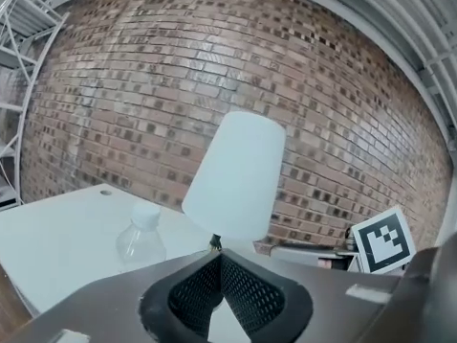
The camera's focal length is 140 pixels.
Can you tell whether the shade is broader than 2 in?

Yes

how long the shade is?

Approx. 7 in

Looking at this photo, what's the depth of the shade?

Approx. 7 in

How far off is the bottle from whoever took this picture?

Approx. 6 in

